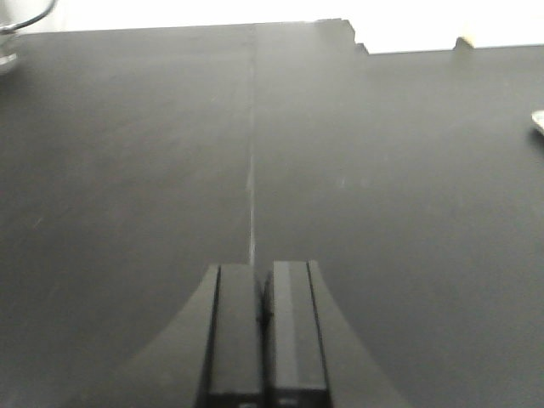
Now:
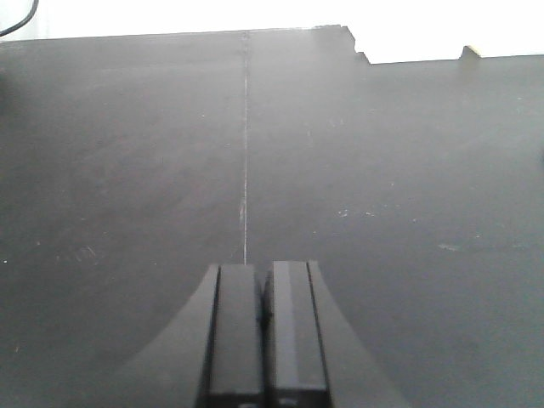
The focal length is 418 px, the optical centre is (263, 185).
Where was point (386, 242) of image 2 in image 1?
[377, 206]
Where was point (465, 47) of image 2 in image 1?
[459, 38]
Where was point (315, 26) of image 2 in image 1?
[318, 20]
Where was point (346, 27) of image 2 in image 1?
[347, 21]
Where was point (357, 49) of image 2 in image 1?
[357, 41]
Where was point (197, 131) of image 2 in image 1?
[207, 113]
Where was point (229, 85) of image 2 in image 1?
[236, 73]
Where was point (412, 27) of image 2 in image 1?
[409, 19]
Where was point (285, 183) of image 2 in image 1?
[287, 157]
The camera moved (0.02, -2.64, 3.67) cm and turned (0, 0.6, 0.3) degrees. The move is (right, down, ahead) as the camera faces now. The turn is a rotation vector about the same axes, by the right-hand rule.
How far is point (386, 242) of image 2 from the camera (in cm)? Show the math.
Same point in image 1: (377, 206)
Lens distortion: small
Corrected for the turn = (377, 206) rotated by (0, -0.6, -0.3) degrees = (372, 205)
Disparity in y = 205 - 242 = -37 px
Pixels from centre = 205 - 185 = 20 px
Depth = (focal length * move down - pixels from centre * move ahead) / disparity = (418 * (-2.64) - 20 * 3.67) / (-37) = (-1103.52 - 73.4) / (-37) = -1176.92 / (-37) = 31.8 cm
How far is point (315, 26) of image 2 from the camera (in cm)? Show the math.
Same point in image 1: (318, 20)
Lens distortion: small
Corrected for the turn = (318, 20) rotated by (0, -0.6, -0.3) degrees = (313, 20)
Disparity in y = 20 - 26 = -6 px, too small to triangulate
Depth by eye ~ 76.4 cm
